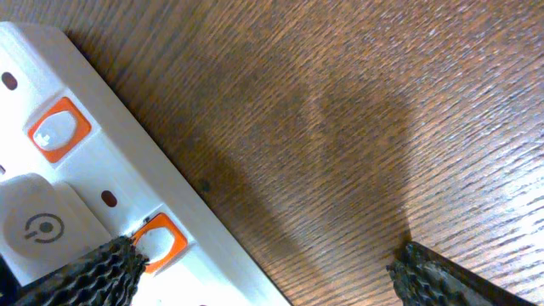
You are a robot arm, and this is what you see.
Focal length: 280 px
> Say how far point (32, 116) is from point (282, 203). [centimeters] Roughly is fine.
Around 10 centimeters.
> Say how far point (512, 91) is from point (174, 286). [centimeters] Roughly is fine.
Around 13 centimeters.
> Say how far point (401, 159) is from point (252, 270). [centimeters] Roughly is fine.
Around 7 centimeters.
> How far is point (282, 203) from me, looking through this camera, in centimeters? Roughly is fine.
Approximately 11 centimeters.
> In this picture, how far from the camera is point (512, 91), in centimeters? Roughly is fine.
It's about 8 centimeters away.
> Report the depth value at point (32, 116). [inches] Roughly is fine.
Looks like 4 inches.
